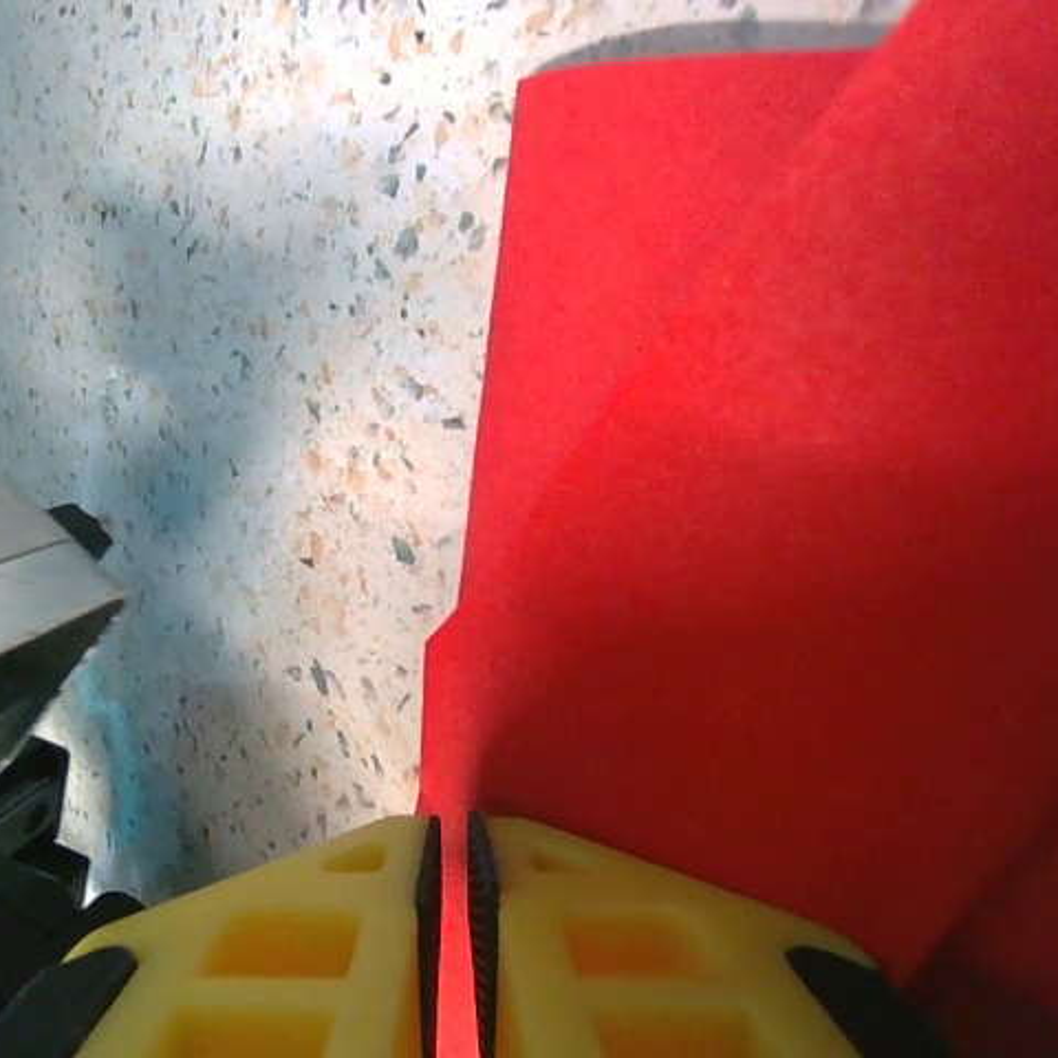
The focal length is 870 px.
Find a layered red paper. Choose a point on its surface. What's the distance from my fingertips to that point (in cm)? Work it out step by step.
Where the fingertips would meet: pixel (456, 858), depth ≈ 9.3 cm
Layered red paper: pixel (796, 633), depth ≈ 6.3 cm
Ahead = object depth - fingertip depth = 6.3 - 9.3 = -3.0 cm
Right of the fingertips ≈ 2.4 cm
Down from the fingertips ≈ -2.8 cm
Straight-line distance = √(ahead² + right² + down²) = √((-3.0)² + 2.4² + (-2.8)²) = 4.8 cm
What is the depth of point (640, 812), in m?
0.07
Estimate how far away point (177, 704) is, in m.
0.15
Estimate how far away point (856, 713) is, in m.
0.06
